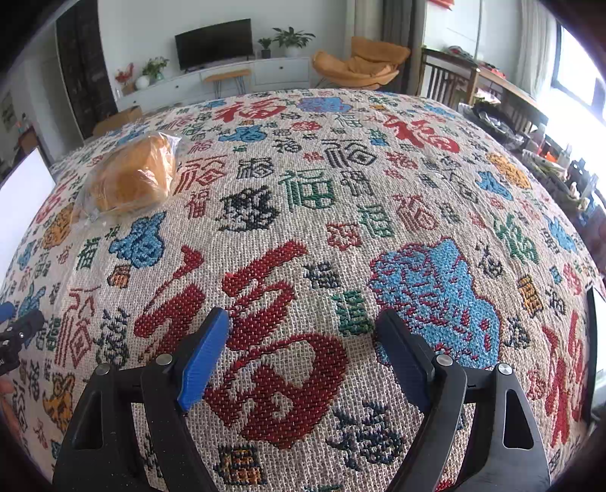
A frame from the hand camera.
(1) How far is the spot at 116,299 from where the picture was taken?
Solution: Its depth is about 121 mm.
(2) Estimate how far from the lens the spot at 467,299 is.
Solution: It's about 119 mm away.
(3) does the camera sit more than 84 mm from the spot at 119,167
Solution: Yes
(4) How far is the spot at 339,162 from where the picture was taken?
Solution: 212 mm, roughly.
